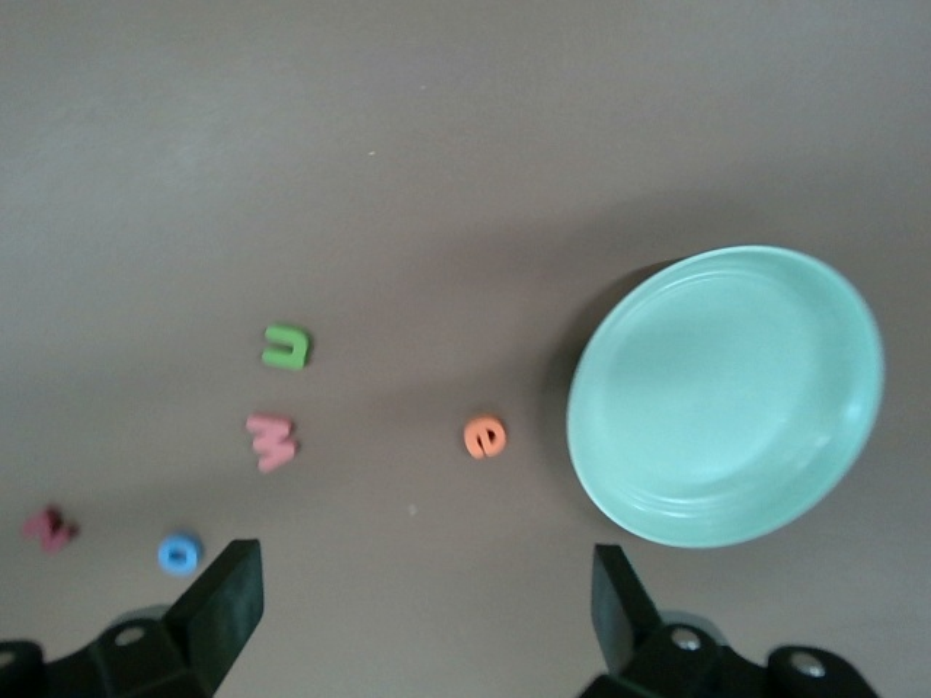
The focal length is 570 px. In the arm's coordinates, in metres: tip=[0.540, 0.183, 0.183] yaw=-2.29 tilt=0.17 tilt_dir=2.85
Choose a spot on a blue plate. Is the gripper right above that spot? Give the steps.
Blue plate: pixel (725, 396)
Spot straight below the gripper: (426, 366)
Error right in the picture ≈ 0.192 m
Error up in the picture ≈ -0.026 m
Picture right, in the arm's axes = (cos(yaw), sin(yaw)) = (cos(-2.29), sin(-2.29)) = (-0.659, -0.752)
Picture up, in the arm's axes = (-sin(yaw), cos(yaw)) = (0.752, -0.659)
Move = error right × picture right + error up × picture up = 0.192 × (-0.659, -0.752) + (-0.026) × (0.752, -0.659) = (-0.146, -0.127) m
Target = tip + move = (0.540, 0.183) + (-0.146, -0.127) = (0.394, 0.056) m
Distance to move = √((-0.146)² + (-0.127)²) = 0.194 m
Lined up (within 0.02 m)? 0.194 ≥ 0.02, so no
